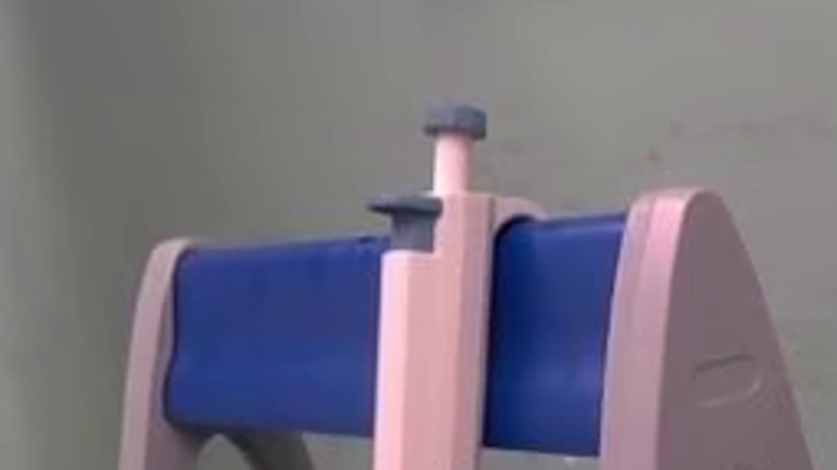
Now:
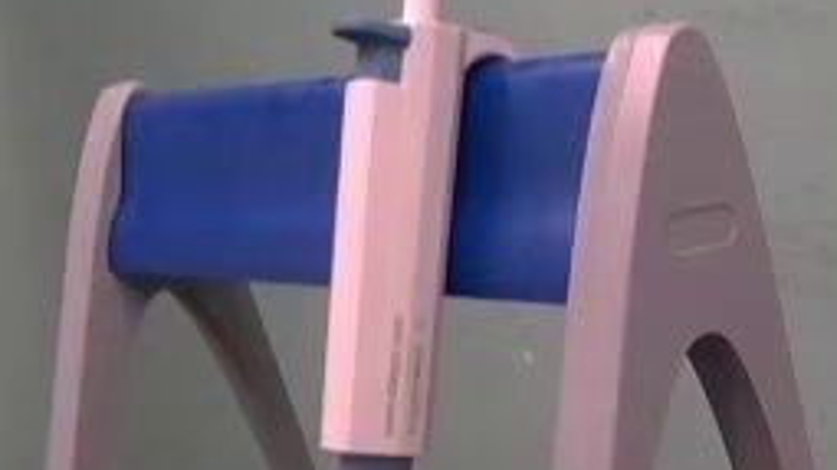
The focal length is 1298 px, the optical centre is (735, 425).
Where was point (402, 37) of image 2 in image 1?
[434, 209]
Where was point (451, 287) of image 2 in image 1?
[488, 440]
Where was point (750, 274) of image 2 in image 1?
[774, 416]
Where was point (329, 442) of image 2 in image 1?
out of view
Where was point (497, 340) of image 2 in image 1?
hidden
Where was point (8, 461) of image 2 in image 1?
out of view
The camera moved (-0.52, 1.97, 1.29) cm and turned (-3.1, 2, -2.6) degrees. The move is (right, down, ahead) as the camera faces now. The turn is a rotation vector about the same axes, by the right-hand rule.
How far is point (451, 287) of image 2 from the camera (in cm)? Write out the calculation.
Match in image 1: (488, 440)
Lens distortion: small
Corrected for the turn = (488, 440) rotated by (3.1, -2, 2.6) degrees = (442, 357)
Shift in y = 357 − 287 = 70 px
Pixels from centre = 357 − 425 = -68 px
Depth = (focal length × move down − pixels from centre × move ahead) / shift = (1298 × 1.97 − (-68) × 1.29) / 70 = (2557.06 − (-87.72)) / 70 = 2644.78 / 70 = 37.8 cm
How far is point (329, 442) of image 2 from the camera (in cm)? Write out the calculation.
Match in image 1: out of view, so can't triangulate
Depth ≈ 35.3 cm
